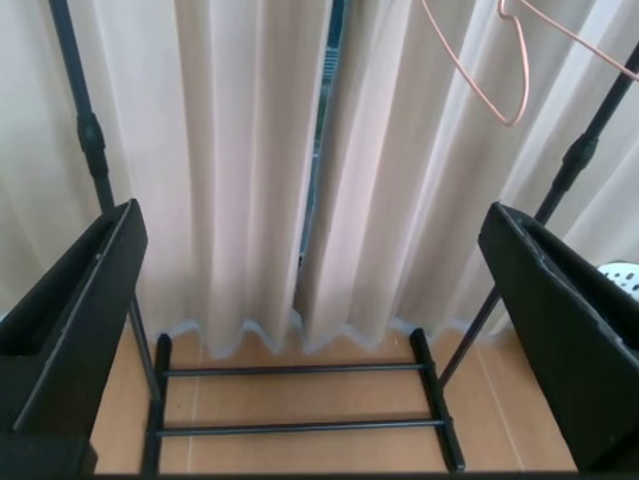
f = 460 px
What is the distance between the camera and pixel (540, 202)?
About 1082 millimetres from the camera.
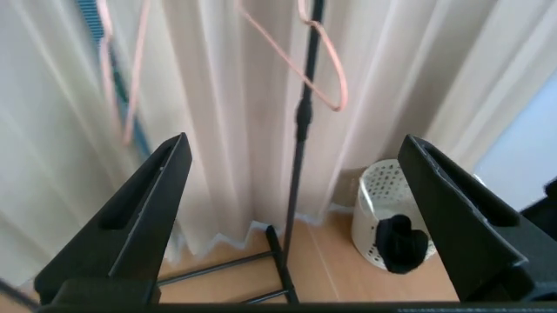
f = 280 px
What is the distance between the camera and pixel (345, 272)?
About 1140 millimetres from the camera.
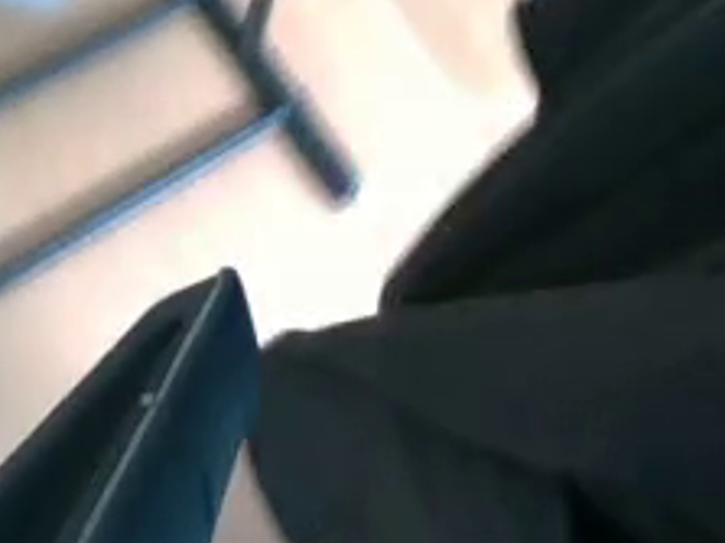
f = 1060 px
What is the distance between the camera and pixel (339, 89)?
About 1279 millimetres from the camera.
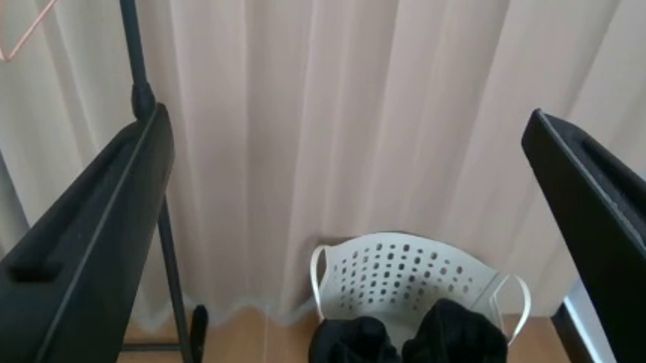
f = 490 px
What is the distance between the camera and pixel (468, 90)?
About 897 millimetres from the camera.
